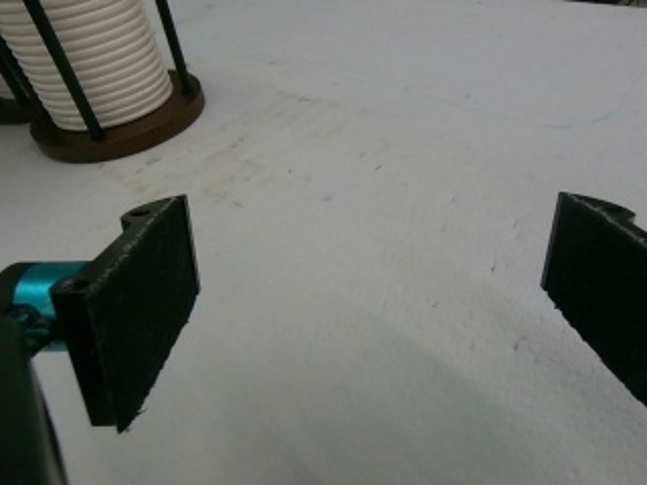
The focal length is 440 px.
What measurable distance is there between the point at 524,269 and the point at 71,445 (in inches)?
6.22

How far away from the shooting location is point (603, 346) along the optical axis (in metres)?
0.084

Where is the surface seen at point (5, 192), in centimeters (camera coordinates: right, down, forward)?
(-17.6, -2.7, 24.6)

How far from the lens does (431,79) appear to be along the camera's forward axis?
0.278m

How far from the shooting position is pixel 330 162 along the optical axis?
8.83 inches

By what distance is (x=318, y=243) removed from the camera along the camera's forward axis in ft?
0.595

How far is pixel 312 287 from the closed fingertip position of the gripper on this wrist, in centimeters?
5.6

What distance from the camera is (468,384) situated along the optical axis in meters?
0.128

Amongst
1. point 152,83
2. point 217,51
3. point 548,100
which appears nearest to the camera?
point 548,100

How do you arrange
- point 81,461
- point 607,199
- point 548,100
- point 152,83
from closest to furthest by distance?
point 81,461
point 607,199
point 548,100
point 152,83

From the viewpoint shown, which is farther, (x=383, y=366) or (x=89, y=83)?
(x=89, y=83)

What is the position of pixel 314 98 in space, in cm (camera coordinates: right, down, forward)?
(-0.6, -9.2, 28.1)

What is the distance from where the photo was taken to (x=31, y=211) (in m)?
0.228

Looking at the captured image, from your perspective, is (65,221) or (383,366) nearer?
(383,366)

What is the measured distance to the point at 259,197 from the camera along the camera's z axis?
0.692 feet

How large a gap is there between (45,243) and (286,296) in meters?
0.124

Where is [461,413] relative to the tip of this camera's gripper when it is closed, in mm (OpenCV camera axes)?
(27, 42, 11)

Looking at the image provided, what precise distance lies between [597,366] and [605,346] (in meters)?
0.053

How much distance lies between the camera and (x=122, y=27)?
0.785 feet

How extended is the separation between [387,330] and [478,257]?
4.7cm

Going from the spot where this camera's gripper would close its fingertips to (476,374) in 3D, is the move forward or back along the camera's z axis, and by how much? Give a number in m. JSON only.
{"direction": "forward", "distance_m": 0.018}

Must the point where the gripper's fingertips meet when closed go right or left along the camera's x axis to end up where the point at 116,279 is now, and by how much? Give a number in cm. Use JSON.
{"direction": "left", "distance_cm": 4.5}

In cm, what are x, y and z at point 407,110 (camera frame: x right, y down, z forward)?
(4.9, -7.7, 25.3)

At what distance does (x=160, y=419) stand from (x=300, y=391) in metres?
0.043

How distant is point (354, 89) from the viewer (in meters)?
0.281

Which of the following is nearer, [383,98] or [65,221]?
[65,221]

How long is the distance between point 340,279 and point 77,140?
18.7 cm
